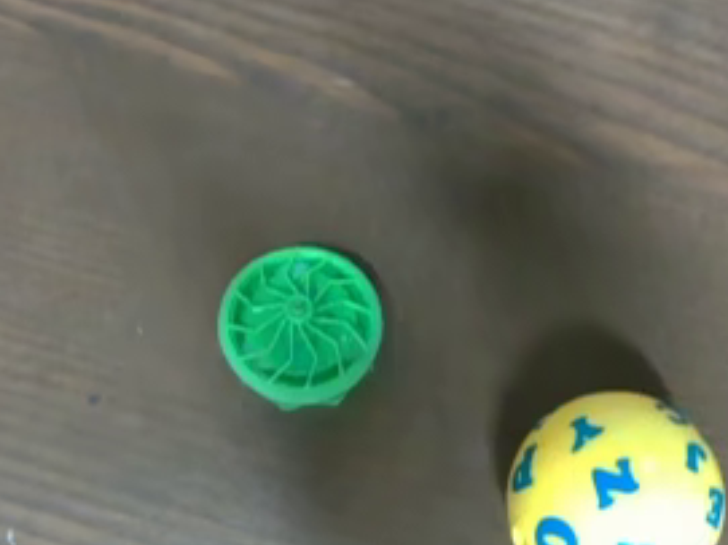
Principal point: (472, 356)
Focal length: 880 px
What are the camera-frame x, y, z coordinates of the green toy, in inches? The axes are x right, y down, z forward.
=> -2.2, -0.4, 10.9
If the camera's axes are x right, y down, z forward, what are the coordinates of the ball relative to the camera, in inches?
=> 1.5, 1.5, 9.4
